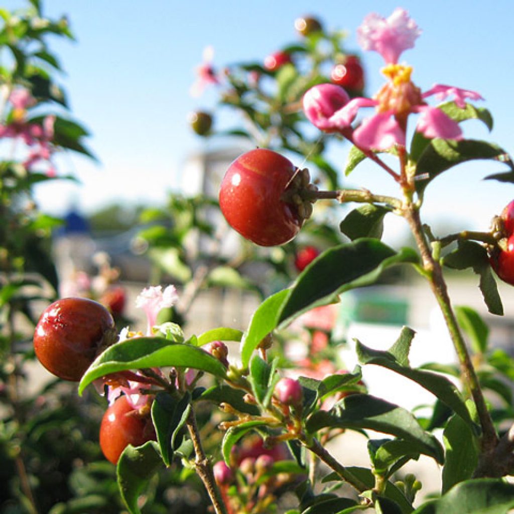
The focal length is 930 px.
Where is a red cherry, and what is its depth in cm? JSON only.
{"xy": [259, 198], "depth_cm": 16.1}
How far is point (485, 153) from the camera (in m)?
0.15
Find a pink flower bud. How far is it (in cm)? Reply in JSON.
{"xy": [324, 105], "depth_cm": 15.8}
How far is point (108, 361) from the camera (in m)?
0.15
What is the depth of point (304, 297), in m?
0.14
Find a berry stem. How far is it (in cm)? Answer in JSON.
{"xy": [453, 326], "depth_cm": 14.9}
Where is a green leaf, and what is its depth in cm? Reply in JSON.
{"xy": [149, 359], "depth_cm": 14.9}
